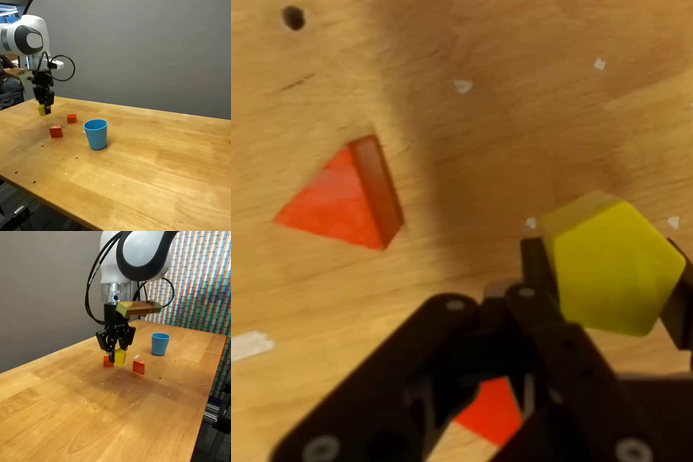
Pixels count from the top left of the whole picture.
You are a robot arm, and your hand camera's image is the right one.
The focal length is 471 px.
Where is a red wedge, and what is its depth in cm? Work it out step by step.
Location: (338, 199)
Edges: (318, 172), (390, 242)
Size in the image = √((390 - 318)² + (242 - 172)²) = 100 px
Real size ≈ 4.3 cm
Distance from the camera = focal length · real size / size in the image = 471 · 4.3 / 100 = 20.3 cm
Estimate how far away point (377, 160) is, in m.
0.23
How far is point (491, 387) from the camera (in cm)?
21.1
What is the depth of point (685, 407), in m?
0.09
